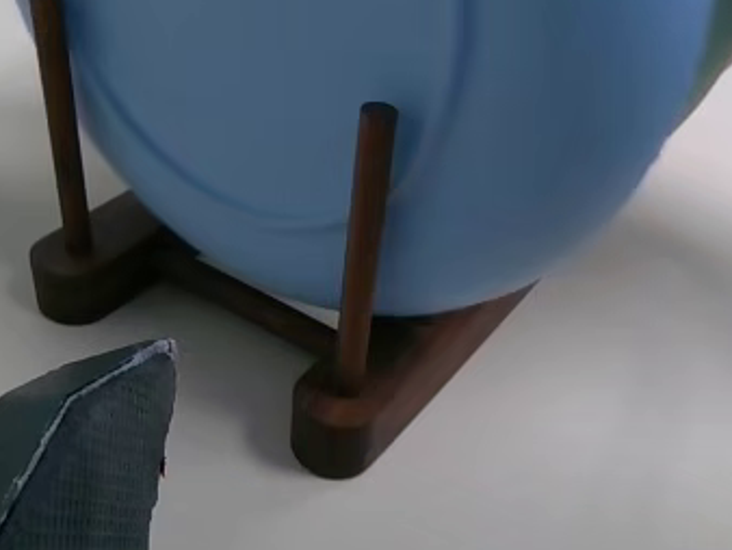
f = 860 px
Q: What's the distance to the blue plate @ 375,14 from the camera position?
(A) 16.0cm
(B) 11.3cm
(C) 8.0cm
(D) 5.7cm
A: A
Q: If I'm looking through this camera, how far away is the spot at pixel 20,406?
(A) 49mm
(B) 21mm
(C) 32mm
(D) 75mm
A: D
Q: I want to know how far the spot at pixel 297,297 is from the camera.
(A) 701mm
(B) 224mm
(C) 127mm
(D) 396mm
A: B
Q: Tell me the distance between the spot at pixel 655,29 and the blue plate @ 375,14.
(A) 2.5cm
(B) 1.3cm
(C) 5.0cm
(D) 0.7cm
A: C
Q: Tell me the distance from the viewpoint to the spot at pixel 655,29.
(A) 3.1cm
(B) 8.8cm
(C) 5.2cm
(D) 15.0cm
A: D
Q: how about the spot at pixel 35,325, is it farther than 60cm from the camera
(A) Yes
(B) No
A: B
